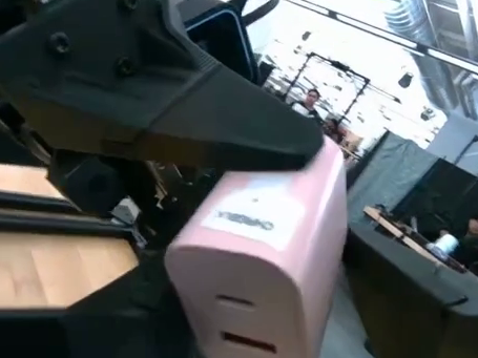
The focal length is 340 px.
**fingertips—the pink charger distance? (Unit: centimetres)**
5.0 cm.

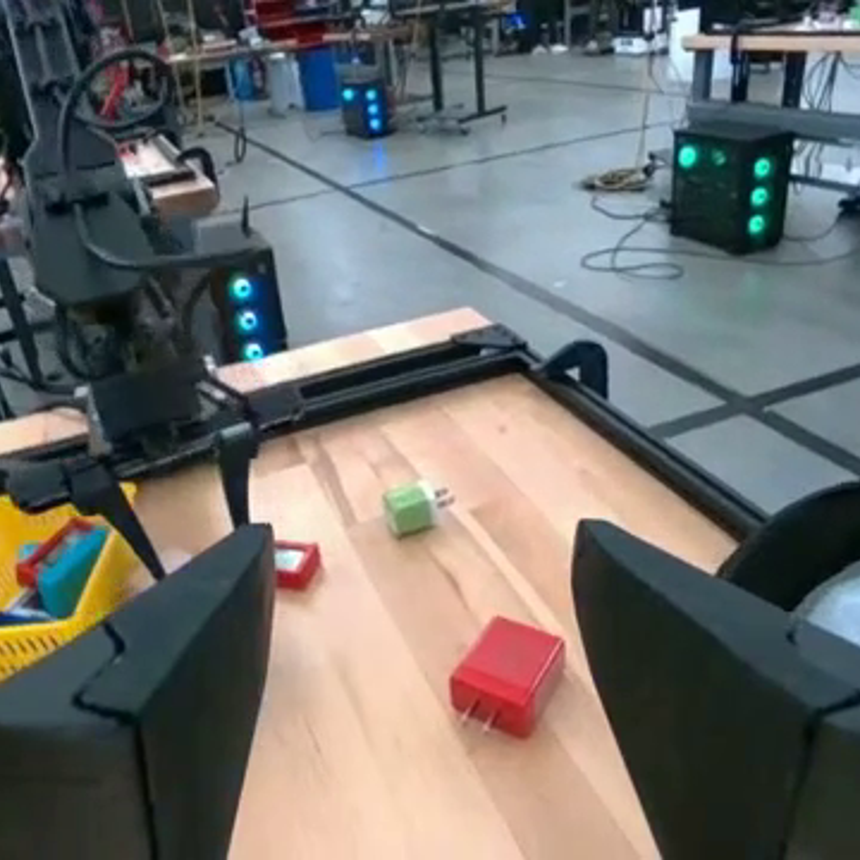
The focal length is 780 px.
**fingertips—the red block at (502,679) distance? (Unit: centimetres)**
34.0 cm.

